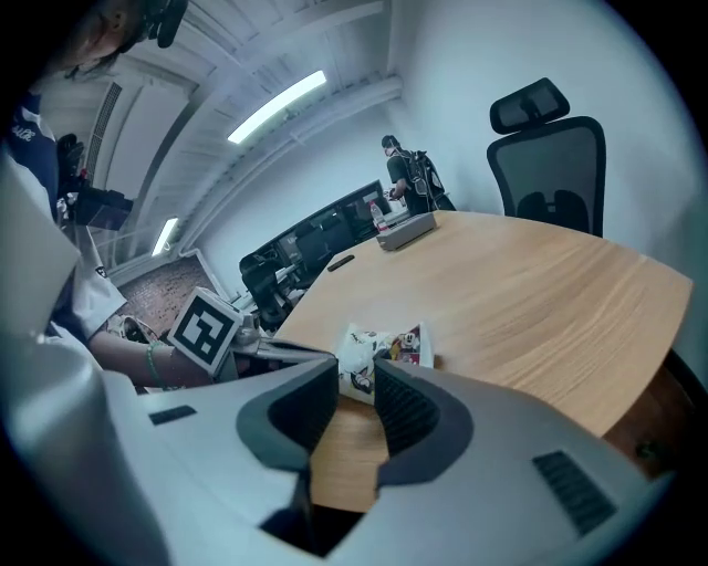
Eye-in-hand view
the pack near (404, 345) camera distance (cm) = 17.6
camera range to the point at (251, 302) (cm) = 151.8
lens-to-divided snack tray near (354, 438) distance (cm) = not in frame
